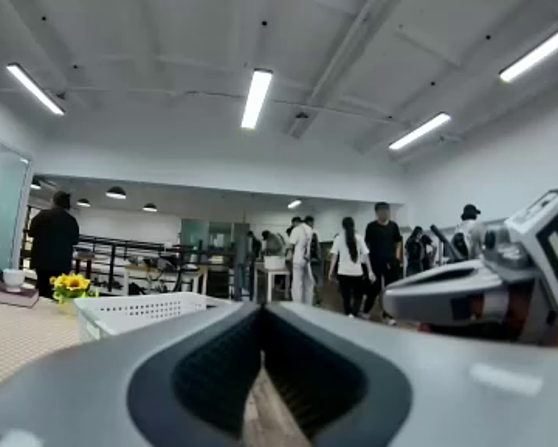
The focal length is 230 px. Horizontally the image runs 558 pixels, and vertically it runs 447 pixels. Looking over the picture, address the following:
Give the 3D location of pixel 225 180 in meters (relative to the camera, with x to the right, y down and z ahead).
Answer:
(-0.980, -0.775, 4.156)

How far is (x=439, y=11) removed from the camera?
64.96 inches

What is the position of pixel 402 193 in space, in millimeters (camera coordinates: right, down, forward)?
(2912, -640, 5225)

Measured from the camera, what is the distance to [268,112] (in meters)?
4.005

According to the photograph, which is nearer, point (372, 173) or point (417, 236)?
point (417, 236)

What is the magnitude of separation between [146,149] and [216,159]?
1343 mm

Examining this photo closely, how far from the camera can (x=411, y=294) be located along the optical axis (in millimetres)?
184

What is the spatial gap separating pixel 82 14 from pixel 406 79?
459.1cm

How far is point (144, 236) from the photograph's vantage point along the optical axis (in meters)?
4.890

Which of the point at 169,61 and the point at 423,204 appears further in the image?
the point at 423,204

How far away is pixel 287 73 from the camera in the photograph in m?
3.028

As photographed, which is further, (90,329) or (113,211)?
(113,211)

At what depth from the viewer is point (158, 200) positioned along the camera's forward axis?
4899mm

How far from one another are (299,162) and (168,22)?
334.7 cm

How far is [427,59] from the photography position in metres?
2.426

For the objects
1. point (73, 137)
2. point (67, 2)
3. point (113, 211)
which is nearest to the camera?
point (67, 2)

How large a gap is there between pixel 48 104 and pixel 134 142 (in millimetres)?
1696

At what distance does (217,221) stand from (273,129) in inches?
93.67

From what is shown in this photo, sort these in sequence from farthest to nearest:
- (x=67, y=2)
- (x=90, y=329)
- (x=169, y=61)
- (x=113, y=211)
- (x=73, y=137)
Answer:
(x=113, y=211)
(x=73, y=137)
(x=169, y=61)
(x=67, y=2)
(x=90, y=329)

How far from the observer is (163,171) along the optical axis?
12.573ft

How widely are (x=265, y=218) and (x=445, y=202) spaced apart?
394.3 centimetres

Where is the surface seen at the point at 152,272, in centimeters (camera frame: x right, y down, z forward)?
(-149.7, 63.0, 258.6)

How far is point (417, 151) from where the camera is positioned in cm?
473.4
